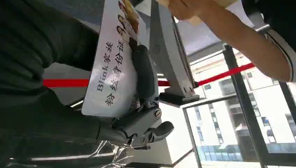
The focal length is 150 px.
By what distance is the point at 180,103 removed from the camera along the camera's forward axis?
114.3 cm

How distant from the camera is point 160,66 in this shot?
1.43 metres
